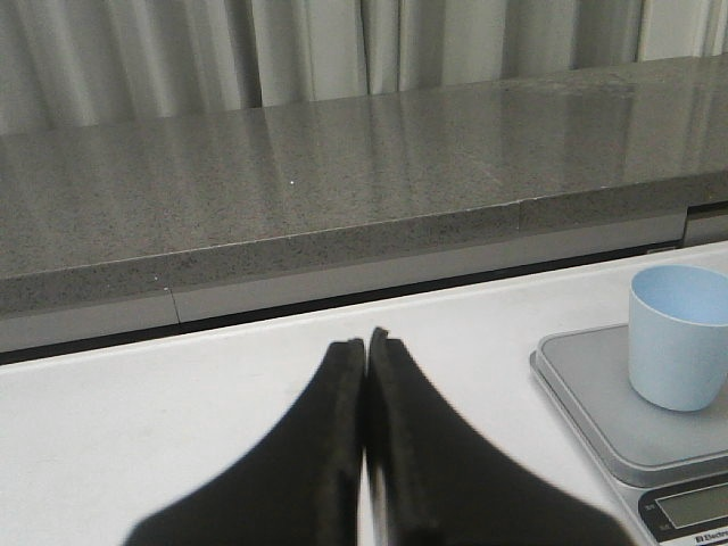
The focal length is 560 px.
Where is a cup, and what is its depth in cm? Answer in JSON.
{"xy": [678, 302], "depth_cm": 40.4}
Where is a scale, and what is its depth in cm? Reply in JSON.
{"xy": [663, 457], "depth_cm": 35.8}
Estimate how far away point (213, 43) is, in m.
1.058
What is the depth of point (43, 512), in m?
0.395
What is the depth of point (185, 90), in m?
1.096
